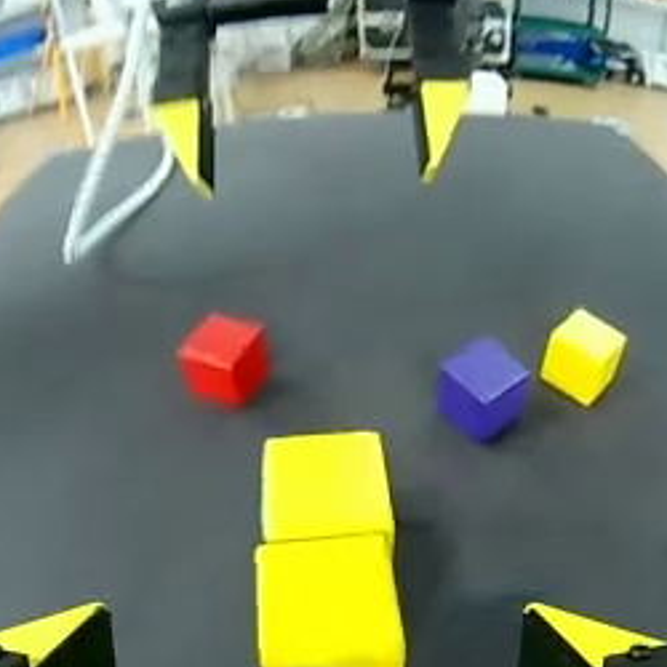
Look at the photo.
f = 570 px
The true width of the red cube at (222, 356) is 1.7 inches.
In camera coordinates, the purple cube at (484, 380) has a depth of 9.5 inches.
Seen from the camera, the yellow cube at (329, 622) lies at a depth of 4.5 inches.
